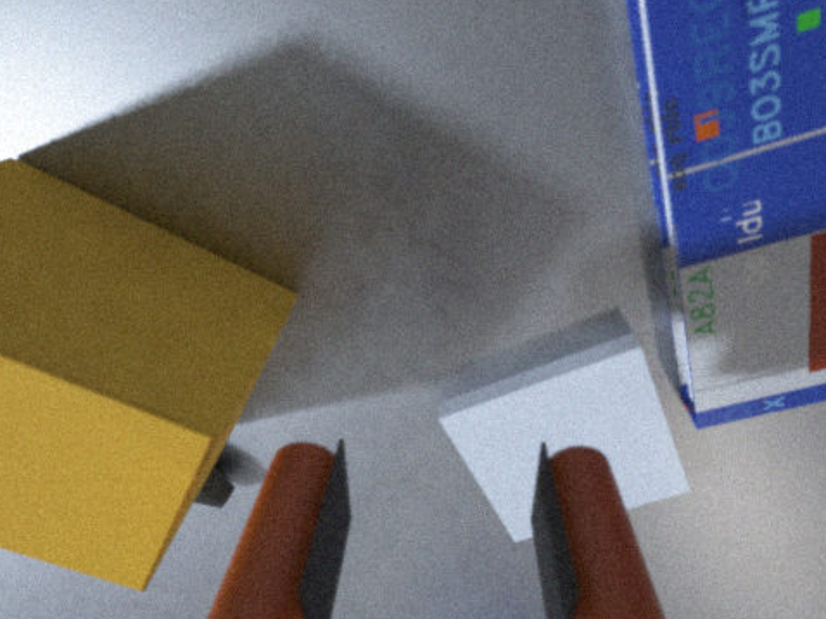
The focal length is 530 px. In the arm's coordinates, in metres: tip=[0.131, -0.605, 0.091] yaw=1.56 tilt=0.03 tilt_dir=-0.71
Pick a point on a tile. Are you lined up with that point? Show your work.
Tile: at (560, 415)
Where the gripper would land: (447, 353)
Offset right in the image ≈ 0.030 m
Offset up in the image ≈ -0.014 m
Image right, in the arm's axes = (cos(yaw), sin(yaw)) = (cos(1.56), sin(1.56)) = (0.011, 1.000)
Image up, in the arm's axes = (-sin(yaw), cos(yaw)) = (-1.000, 0.011)
Move = offset right × image right + offset up × image up = 0.030 × (0.011, 1.000) + (-0.014) × (-1.000, 0.011) = (0.014, 0.030) m
Goal = tip + move = (0.131, -0.605) + (0.014, 0.030) = (0.145, -0.575) m
Length of the move = √(0.014² + 0.030²) = 0.033 m
Lined up (within 0.02 m)? 0.033 ≥ 0.02, so no
